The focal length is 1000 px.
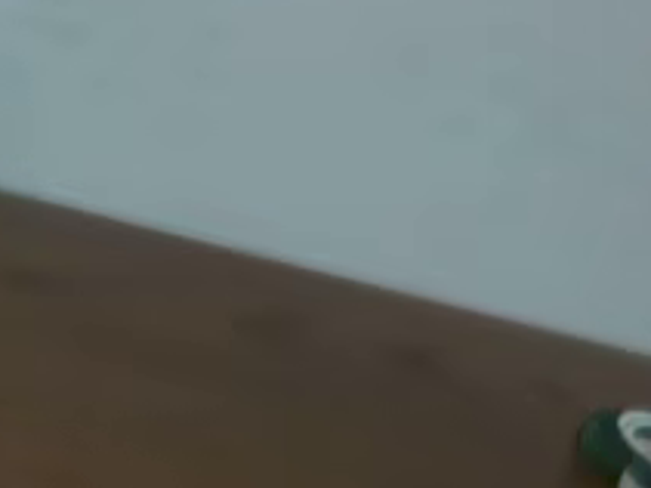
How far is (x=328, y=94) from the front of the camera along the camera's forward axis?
2.016 ft

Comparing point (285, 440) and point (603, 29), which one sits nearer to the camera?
point (285, 440)

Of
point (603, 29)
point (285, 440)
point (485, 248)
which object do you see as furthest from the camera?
point (485, 248)

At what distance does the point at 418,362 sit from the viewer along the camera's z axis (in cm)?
58.4

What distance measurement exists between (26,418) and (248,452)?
0.332ft

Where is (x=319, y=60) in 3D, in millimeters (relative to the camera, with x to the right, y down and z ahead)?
(-5, -112, 606)

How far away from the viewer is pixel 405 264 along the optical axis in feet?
2.157

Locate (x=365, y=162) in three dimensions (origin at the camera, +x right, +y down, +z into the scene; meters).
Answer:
(0.024, -0.052, 0.631)

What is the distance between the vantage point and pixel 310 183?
0.636 meters

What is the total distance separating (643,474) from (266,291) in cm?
22.6

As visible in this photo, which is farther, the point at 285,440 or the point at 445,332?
the point at 445,332

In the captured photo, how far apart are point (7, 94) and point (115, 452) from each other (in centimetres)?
27.9

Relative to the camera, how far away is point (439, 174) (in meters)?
0.635

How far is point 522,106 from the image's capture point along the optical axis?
61.8 cm

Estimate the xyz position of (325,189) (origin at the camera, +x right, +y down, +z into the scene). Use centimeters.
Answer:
(-0.1, -3.5, 63.8)

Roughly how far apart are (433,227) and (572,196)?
3.43 inches

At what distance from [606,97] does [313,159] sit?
180 millimetres

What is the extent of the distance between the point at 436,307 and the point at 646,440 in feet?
0.536

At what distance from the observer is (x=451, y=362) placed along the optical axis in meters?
0.596

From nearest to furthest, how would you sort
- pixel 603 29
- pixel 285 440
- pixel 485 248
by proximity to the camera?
pixel 285 440 → pixel 603 29 → pixel 485 248

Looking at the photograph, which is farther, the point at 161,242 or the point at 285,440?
the point at 161,242

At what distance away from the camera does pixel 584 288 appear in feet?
2.180

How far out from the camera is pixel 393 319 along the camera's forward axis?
2.045ft
